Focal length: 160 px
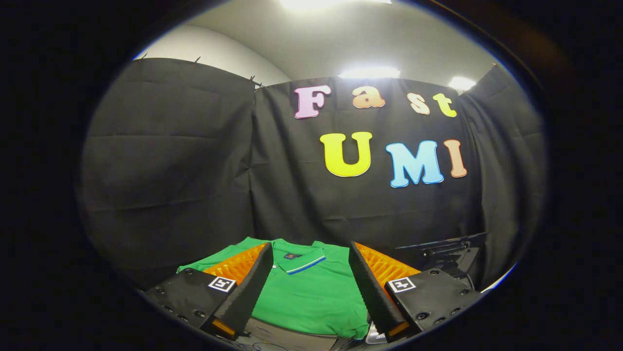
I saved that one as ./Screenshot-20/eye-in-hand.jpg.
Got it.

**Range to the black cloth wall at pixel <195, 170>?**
24.9 in.

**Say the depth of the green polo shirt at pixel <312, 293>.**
8.5 in.

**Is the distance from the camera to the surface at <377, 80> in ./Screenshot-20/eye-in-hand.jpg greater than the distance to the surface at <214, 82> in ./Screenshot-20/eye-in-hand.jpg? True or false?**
True.

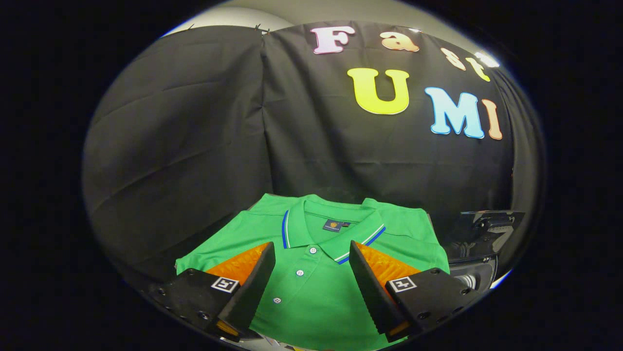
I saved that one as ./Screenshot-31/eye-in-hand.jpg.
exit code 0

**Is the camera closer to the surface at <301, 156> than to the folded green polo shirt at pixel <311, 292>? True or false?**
False.

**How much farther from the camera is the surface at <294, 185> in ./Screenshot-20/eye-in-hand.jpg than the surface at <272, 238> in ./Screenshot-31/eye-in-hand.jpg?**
29.9 in.

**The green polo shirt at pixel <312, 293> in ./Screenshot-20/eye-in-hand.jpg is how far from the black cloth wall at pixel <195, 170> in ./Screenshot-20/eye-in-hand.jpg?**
30.8 in.

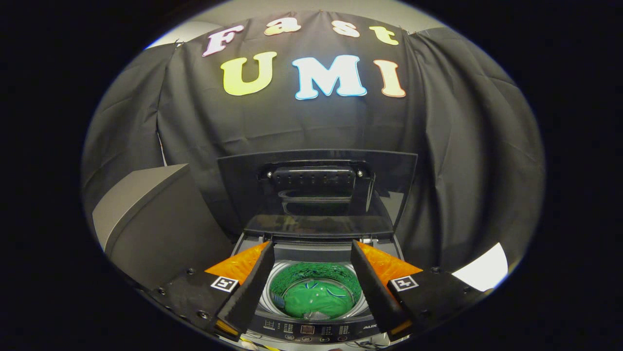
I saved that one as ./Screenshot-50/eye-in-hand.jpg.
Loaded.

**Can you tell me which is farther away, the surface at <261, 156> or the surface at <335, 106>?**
The surface at <335, 106>.

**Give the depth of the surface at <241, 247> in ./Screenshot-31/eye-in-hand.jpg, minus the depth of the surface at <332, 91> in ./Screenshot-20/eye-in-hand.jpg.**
-31.9 in.

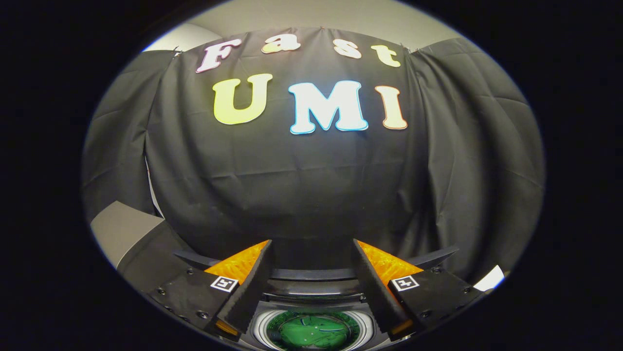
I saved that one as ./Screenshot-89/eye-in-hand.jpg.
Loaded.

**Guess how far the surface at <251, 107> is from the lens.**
25.9 in.

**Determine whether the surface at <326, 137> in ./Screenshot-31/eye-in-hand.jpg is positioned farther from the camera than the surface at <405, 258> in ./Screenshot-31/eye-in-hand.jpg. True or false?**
True.

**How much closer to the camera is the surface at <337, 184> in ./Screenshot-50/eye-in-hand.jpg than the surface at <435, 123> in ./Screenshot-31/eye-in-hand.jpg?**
13.1 in.

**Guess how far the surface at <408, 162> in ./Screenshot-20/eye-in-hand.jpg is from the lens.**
34.0 in.

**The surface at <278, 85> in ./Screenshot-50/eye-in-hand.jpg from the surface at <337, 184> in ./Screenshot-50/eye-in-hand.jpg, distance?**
29.0 in.

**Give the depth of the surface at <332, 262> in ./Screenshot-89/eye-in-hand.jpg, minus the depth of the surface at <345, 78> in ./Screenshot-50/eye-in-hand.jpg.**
9.4 in.

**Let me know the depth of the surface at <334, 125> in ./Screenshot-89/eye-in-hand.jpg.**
27.3 in.

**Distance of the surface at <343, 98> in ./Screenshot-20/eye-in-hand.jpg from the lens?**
39.4 in.

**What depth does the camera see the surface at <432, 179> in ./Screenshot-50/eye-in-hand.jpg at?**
27.1 in.

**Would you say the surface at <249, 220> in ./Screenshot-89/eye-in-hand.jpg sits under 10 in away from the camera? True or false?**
False.

